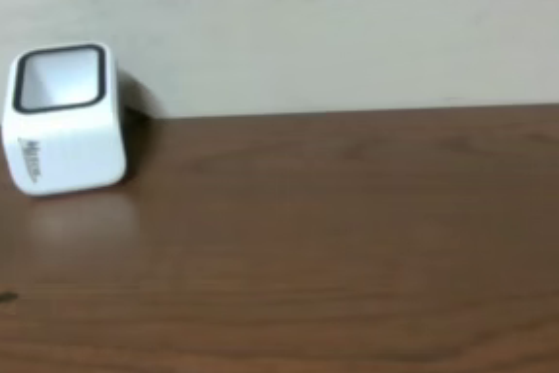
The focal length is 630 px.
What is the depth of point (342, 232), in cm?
43.1
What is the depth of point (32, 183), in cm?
48.1
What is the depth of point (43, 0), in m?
0.559
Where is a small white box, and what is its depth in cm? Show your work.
Location: (61, 113)
Endpoints: (2, 126), (118, 112)
Size in pixels = √((118 − 2)² + (126 − 112)²) = 117 px
Physical size ≈ 8.5 cm
Distance = focal length × physical size / size in pixels = 630 × 8.5 / 117 = 45.8 cm
